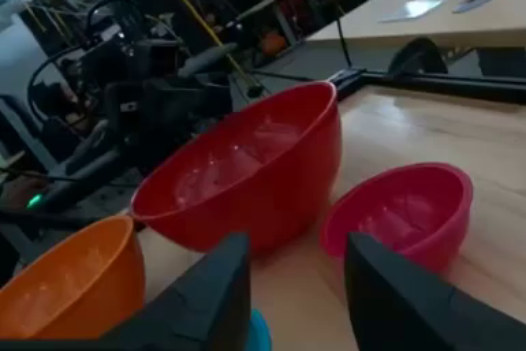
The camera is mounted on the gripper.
To grasp the pink bowl at pixel [399, 213], the jaws have to slide right.
The remaining forward travel before the fingers are even with the pink bowl at pixel [399, 213] is 23 centimeters.
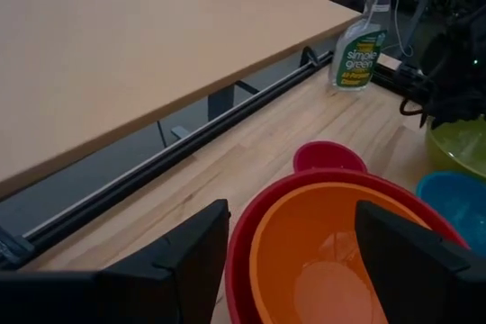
To grasp the black rail at pixel [207, 139], the jaws have to slide left.
The remaining forward travel before the fingers are even with the black rail at pixel [207, 139] is 41 centimeters.
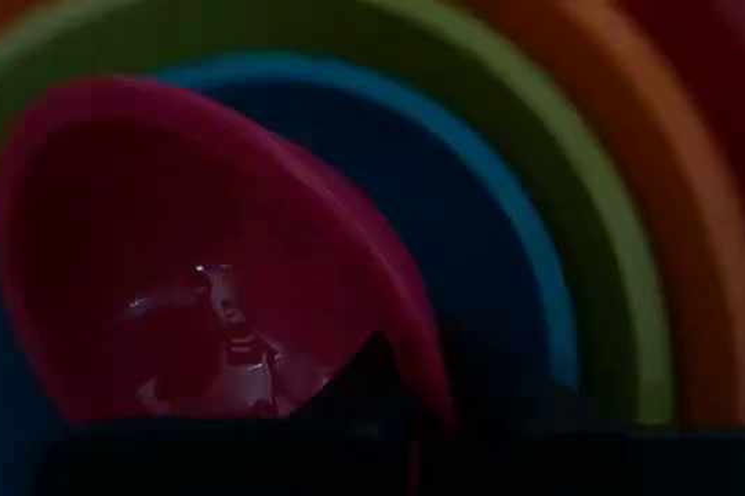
To grasp the magenta pink bowl at pixel [145, 234], the jaws have to slide left.
The remaining forward travel before the fingers are even with the magenta pink bowl at pixel [145, 234] is 2 centimeters.
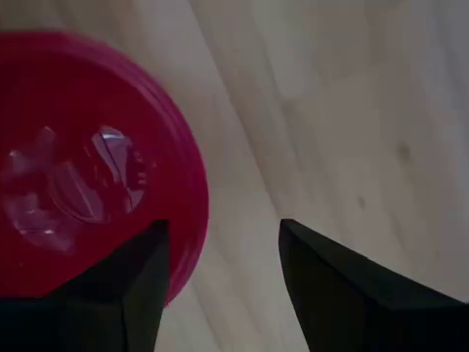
To grasp the small magenta bowl at pixel [56, 161], the jaws have to slide left.
The remaining forward travel before the fingers are even with the small magenta bowl at pixel [56, 161] is 5 centimeters.
